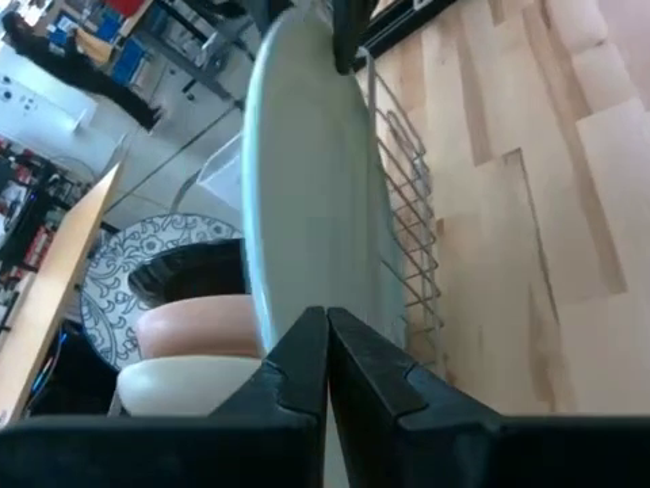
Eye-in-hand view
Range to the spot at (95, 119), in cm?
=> 425 cm
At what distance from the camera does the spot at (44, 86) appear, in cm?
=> 398 cm
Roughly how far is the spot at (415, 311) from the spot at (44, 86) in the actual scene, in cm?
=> 480 cm
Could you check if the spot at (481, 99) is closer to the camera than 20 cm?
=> No
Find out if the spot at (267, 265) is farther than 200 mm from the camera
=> No
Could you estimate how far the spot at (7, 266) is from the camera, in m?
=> 2.46 m
